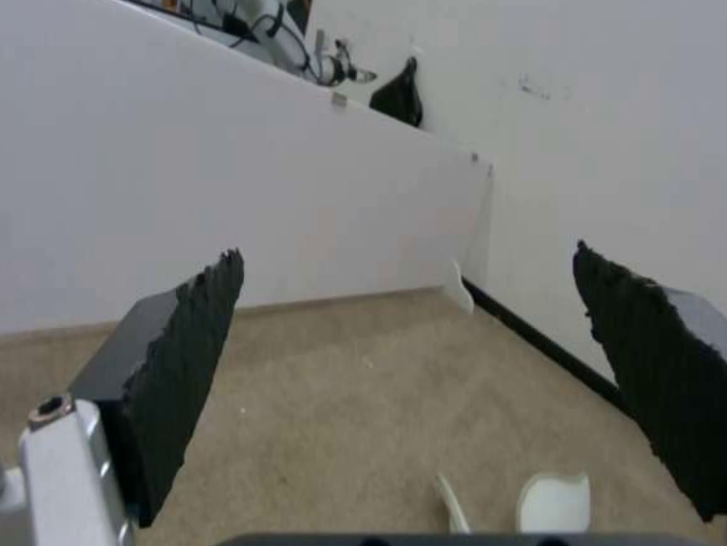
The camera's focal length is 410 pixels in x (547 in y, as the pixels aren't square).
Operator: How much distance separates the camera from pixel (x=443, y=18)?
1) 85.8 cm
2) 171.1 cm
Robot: 2
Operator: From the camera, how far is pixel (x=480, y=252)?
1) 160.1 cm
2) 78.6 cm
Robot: 1
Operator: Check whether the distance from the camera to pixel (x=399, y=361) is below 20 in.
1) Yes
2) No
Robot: 2
